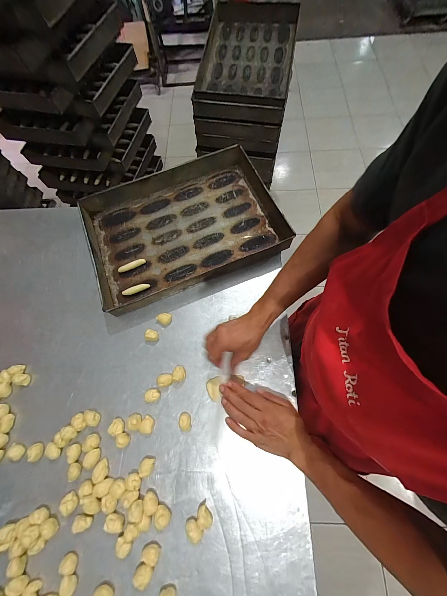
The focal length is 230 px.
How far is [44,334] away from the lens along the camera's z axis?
590 millimetres

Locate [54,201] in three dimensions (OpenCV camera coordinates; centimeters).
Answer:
(-120.0, -68.4, 166.2)

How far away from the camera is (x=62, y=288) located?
0.633 m

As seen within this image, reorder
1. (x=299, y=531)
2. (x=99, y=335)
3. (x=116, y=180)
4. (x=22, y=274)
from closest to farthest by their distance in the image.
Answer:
(x=299, y=531)
(x=99, y=335)
(x=22, y=274)
(x=116, y=180)

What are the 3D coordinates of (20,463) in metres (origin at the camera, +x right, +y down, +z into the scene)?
(-0.437, 0.357, 0.505)

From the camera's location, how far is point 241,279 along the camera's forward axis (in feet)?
2.054

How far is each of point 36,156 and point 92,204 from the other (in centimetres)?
58.7

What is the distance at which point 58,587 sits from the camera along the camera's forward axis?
42.1 cm

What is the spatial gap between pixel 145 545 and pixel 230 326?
0.433 meters

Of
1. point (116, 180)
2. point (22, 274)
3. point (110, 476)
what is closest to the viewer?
point (110, 476)

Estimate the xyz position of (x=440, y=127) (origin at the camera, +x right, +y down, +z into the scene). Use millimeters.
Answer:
(173, -136, 187)

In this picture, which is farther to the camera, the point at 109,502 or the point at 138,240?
the point at 138,240

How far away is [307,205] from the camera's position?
170.6cm

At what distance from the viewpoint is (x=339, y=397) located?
291mm

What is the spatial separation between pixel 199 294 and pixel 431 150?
49.6cm

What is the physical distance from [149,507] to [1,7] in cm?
118.3

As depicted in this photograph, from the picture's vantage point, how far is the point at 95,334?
0.585 metres

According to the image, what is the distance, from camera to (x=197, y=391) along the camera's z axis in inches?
20.90

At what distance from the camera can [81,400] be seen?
1.774 ft

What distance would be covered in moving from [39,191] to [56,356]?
1542 millimetres

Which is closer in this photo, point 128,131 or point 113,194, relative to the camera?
point 113,194

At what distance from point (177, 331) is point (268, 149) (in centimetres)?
89.0

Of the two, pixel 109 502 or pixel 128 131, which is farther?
pixel 128 131
